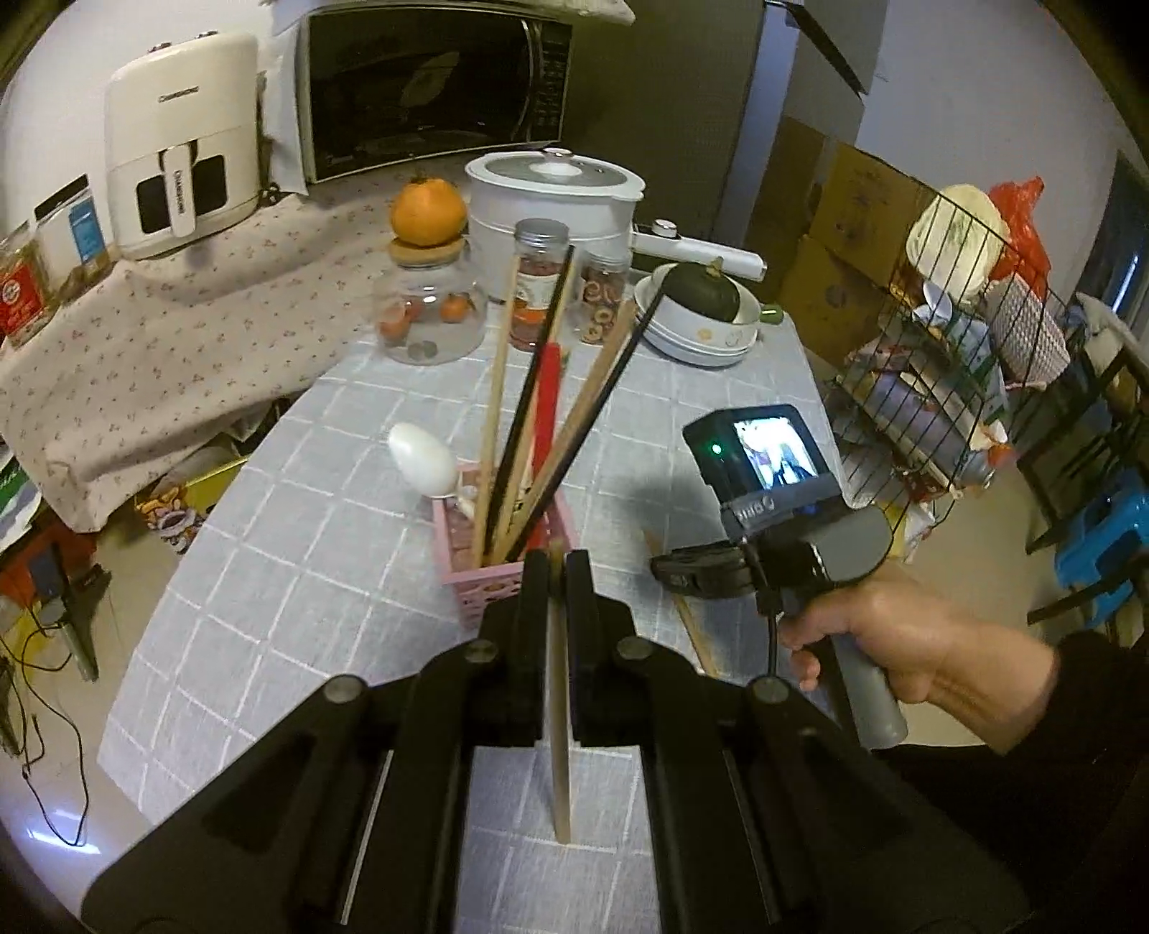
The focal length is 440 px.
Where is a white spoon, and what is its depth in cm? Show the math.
Pixel: (424, 462)
Edges: (416, 490), (451, 453)
Size in the image = √((451 − 416)² + (490 − 453)²) = 51 px
Real size ≈ 2.9 cm
Distance from the camera = focal length × real size / size in the image = 440 × 2.9 / 51 = 25.0 cm
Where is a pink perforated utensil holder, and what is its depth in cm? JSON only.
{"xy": [476, 588], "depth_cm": 23.9}
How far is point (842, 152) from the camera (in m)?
0.736
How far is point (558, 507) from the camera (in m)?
0.254
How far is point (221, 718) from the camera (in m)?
0.207
